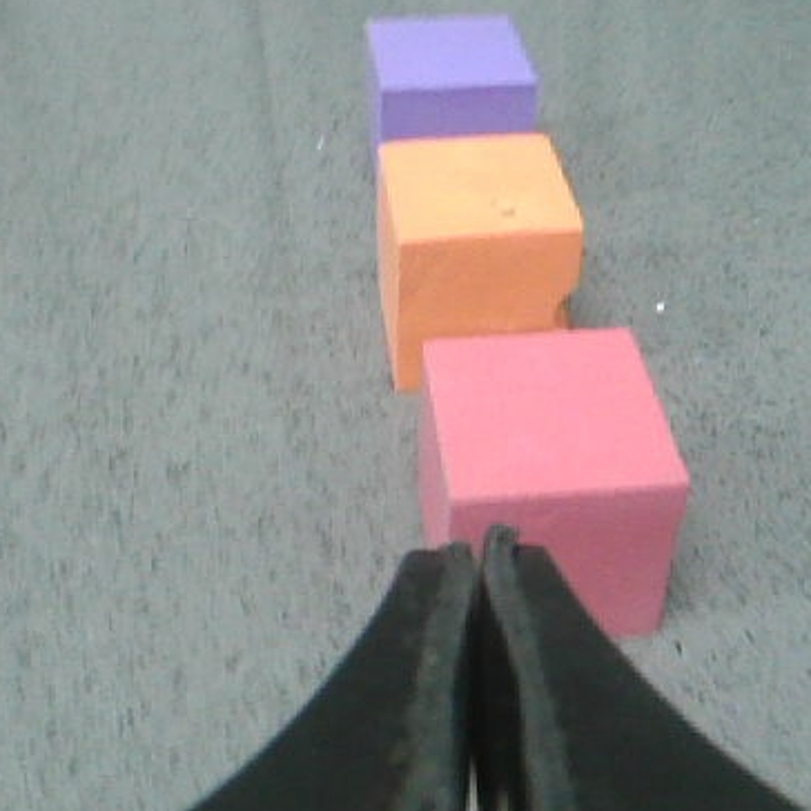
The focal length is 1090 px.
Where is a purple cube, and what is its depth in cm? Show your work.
Location: (444, 72)
Endpoints: (371, 87), (536, 76)
Size in pixels = √((536 - 371)² + (87 - 76)²) = 165 px
Actual size ≈ 6.3 cm
Depth = focal length · actual size / size in pixels = 1090 · 6.3 / 165 = 41.6 cm
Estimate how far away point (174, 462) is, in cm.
34.5
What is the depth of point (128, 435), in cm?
35.3
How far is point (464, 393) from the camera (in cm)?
28.5
